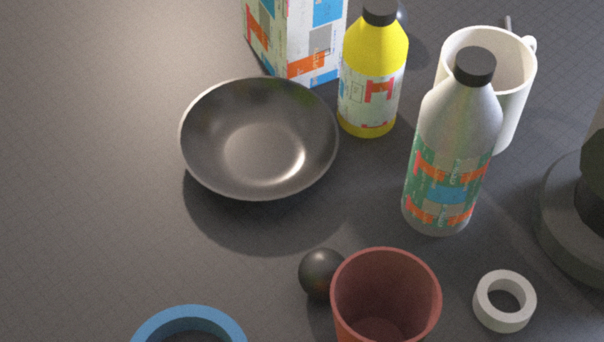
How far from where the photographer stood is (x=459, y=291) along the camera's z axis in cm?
68.5

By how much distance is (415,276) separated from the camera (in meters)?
0.608

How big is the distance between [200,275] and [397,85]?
0.810 ft

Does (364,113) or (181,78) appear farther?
(181,78)

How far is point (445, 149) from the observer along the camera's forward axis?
0.622 m

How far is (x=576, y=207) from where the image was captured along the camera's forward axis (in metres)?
0.695

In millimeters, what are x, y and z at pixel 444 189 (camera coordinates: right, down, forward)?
(117, 15, 660)

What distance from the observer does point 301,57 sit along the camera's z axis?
0.778 meters

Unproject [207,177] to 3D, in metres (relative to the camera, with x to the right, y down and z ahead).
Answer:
(-0.086, 0.006, 0.732)

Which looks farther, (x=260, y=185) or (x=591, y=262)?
(x=260, y=185)

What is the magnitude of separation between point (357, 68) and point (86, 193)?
272 mm

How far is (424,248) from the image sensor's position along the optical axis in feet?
2.330

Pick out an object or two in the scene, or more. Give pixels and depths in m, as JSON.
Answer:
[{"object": "bowl", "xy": [258, 137], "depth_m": 0.776}]

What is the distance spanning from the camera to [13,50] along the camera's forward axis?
0.845 metres

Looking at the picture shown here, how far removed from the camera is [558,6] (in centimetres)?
90.4

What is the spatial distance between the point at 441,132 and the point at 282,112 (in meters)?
0.219

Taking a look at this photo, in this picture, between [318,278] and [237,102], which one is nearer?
[318,278]

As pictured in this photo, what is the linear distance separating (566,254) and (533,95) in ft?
0.673
